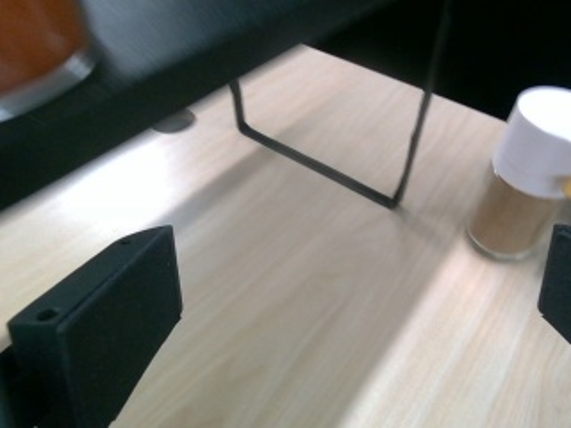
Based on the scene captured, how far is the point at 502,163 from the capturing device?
220mm

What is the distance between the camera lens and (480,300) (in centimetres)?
24.8

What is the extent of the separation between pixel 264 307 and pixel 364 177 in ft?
0.482

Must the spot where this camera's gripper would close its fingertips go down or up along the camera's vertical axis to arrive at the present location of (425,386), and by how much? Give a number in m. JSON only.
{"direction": "down", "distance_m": 0.091}

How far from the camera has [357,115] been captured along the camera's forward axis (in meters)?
0.400

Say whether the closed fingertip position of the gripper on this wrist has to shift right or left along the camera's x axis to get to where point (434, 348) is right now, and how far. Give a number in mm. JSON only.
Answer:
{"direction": "right", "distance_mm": 71}

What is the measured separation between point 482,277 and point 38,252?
31.6 centimetres

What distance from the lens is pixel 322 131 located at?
15.03 inches

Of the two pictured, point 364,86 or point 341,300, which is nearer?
point 341,300

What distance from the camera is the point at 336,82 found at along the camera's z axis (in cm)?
44.7

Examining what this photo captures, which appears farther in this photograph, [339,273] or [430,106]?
[430,106]

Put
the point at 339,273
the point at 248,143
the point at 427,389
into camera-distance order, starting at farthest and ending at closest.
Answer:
the point at 248,143 → the point at 339,273 → the point at 427,389

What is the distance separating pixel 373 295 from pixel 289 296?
0.056 meters

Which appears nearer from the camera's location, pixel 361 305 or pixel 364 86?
pixel 361 305

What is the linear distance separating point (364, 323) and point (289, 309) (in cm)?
4.9

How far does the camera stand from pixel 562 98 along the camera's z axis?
0.676 ft

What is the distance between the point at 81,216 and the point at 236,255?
0.130 m

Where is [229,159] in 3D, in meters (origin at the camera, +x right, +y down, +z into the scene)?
(-0.050, -0.049, 0.357)

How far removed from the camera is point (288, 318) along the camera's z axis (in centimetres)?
24.8

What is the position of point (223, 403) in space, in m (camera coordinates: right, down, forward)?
(-0.033, 0.105, 0.216)

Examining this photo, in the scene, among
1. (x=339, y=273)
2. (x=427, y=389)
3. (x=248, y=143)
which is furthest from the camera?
(x=248, y=143)

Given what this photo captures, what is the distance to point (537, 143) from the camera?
193 mm

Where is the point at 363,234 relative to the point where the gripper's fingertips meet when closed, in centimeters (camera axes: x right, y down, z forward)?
(3.9, 0.8, 17.9)

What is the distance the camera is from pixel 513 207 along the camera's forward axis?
0.748 ft

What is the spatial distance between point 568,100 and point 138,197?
1.014 ft

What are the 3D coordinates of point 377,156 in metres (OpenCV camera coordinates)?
(0.085, -0.054, 0.351)

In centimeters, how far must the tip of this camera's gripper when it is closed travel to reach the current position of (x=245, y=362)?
14.9
